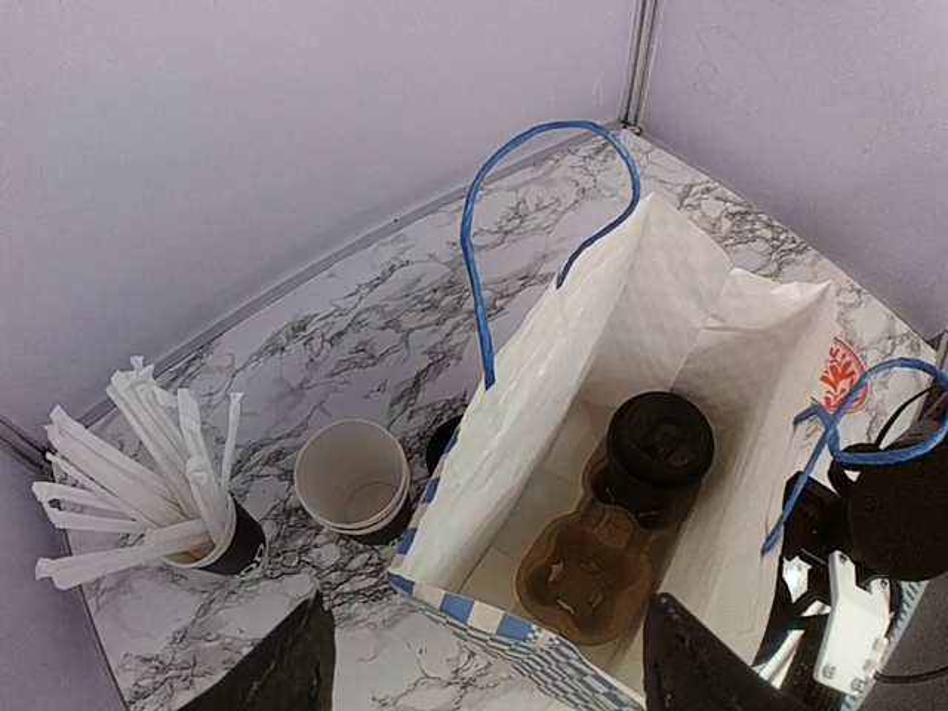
**Question:** What is the current distance between the fingertips and the cup @ x=350, y=473?
A) 36.6 cm
B) 18.7 cm
**Answer:** A)

**Question:** Distance from the jaw tips to the black lid @ x=659, y=443 along the approach axis?
A) 46.9 cm
B) 24.0 cm
**Answer:** B)

**Question:** Which side of the fingers is the black lid @ x=659, y=443 on, and how far over?
A) 13.2 cm to the right
B) 13.2 cm to the left
**Answer:** A)

**Question:** remaining TCP advance to the bag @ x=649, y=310?
A) 28.2 cm
B) 16.9 cm
**Answer:** A)

**Question:** Left or right of the claw is the bag?
A) left
B) right
**Answer:** B)

